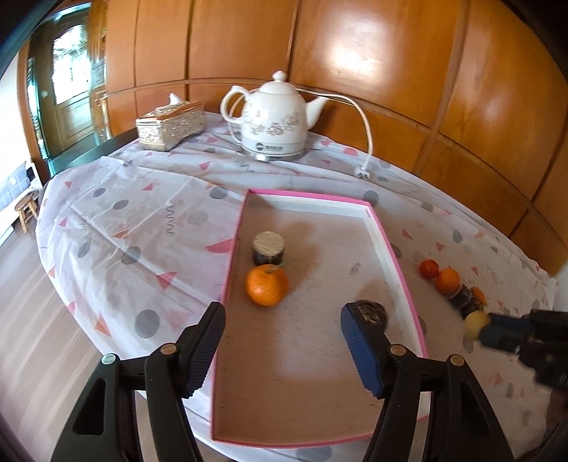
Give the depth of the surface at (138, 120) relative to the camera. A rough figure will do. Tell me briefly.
It's about 40 cm away.
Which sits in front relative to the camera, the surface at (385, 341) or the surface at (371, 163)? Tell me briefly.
The surface at (385, 341) is closer to the camera.
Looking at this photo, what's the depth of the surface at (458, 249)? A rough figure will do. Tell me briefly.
Roughly 34 cm.
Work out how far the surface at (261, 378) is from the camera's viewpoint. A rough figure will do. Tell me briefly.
The camera is 16 cm from the surface at (261, 378).
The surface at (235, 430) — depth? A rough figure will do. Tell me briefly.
13 cm or so.
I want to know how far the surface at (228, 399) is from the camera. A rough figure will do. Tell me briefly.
Its depth is about 14 cm.
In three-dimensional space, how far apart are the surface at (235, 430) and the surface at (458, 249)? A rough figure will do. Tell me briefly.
I'd say 47 cm.
